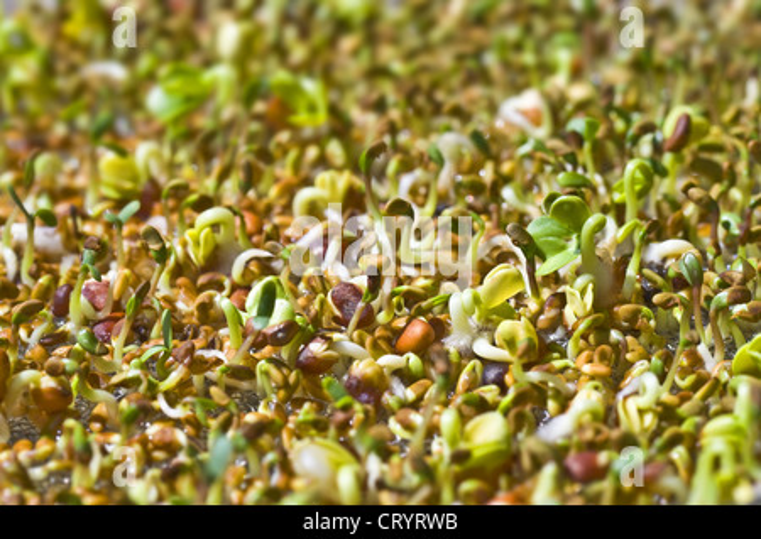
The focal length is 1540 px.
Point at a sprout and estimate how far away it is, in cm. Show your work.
Position in the image: (29, 244)
Opposite edges: (14, 190), (29, 284)
Size in the image = √((29 - 14)² + (284 - 190)²) = 95 px
True size ≈ 1.1 cm
Distance from the camera = focal length × true size / size in the image = 1540 × 1.1 / 95 = 17.8 cm
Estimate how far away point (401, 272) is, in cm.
17.4
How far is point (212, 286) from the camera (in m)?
0.176
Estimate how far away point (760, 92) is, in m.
0.209
